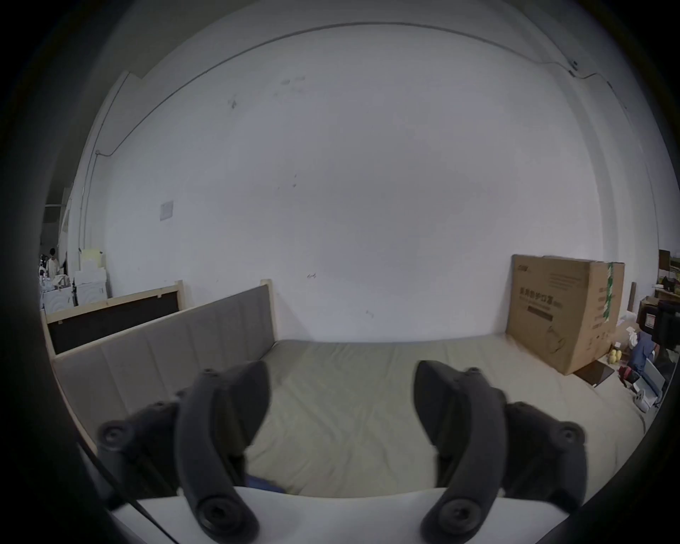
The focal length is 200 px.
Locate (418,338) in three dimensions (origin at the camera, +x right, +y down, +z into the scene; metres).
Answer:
(0.460, 0.393, 1.096)

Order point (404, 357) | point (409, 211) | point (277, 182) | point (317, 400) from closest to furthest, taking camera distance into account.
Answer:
point (317, 400) < point (404, 357) < point (409, 211) < point (277, 182)

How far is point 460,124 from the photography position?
89.9 cm

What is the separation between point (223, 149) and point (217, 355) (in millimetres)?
1408

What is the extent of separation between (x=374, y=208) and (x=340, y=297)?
53.6 centimetres

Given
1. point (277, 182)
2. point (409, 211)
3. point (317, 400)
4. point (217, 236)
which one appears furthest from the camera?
point (217, 236)

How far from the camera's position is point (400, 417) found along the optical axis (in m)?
0.517

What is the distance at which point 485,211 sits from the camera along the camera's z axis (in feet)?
3.135

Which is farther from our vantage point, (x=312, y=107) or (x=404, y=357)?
(x=312, y=107)

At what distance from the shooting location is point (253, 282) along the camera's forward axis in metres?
1.215

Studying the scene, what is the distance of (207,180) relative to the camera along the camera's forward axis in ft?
3.948

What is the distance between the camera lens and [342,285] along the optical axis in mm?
1133

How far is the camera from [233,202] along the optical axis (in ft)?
3.885

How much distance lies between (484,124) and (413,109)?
0.504 metres

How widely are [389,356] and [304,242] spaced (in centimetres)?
77.9

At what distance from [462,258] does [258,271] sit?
122.7 centimetres

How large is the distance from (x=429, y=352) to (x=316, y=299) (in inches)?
27.53

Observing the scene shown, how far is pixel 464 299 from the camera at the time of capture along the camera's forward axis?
40.65 inches

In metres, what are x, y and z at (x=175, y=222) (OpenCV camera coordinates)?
(-1.396, -0.427, 1.289)

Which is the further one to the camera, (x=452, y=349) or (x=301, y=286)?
(x=301, y=286)

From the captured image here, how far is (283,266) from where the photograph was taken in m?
1.174

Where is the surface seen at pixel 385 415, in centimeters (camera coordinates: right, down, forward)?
(14.6, 46.3, 53.5)

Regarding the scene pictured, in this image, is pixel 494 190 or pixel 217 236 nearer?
pixel 494 190
